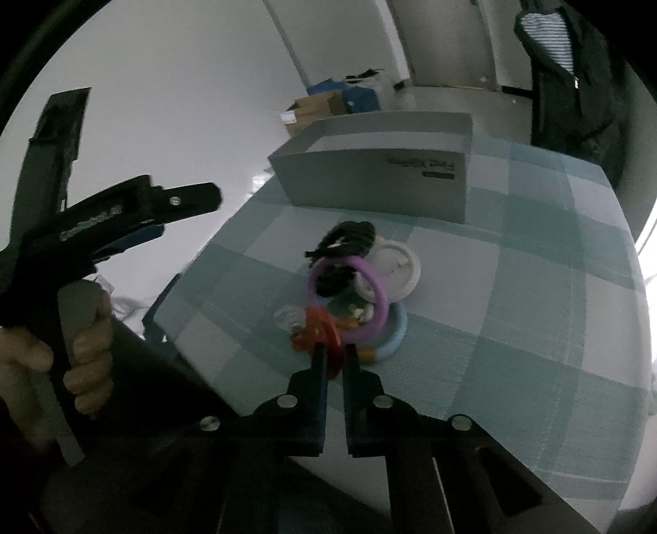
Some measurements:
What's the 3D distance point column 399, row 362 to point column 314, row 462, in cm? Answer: 7.3 cm
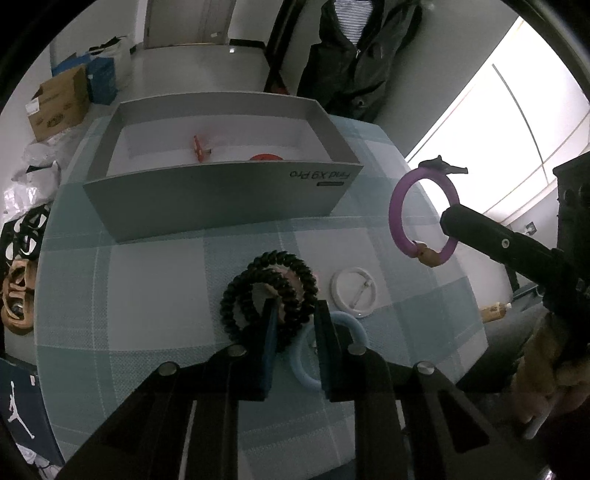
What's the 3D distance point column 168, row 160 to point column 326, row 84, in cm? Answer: 41.7 cm
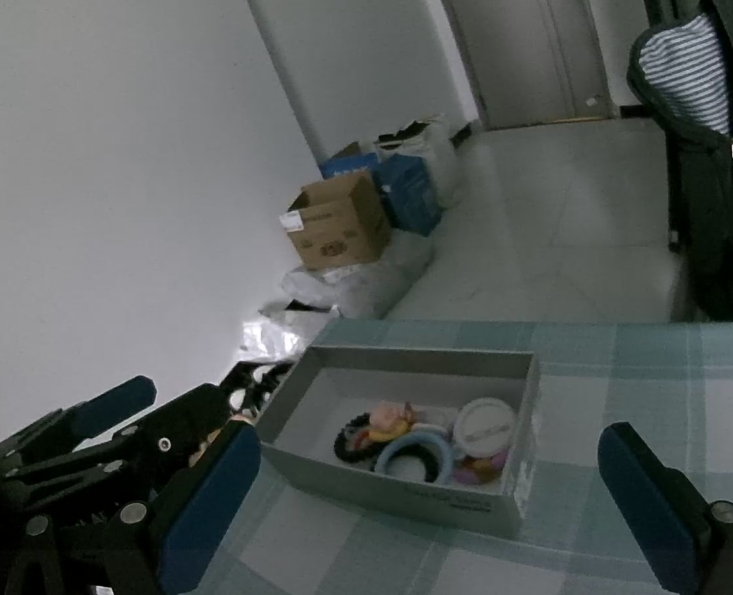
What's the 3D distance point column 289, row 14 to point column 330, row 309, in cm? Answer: 110.1 cm
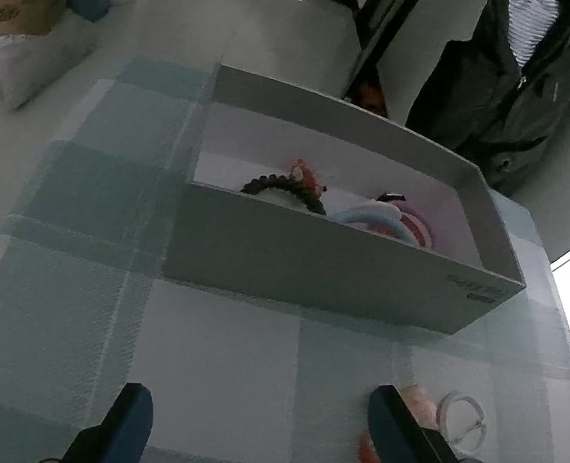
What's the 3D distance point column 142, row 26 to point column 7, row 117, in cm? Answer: 62.6 cm
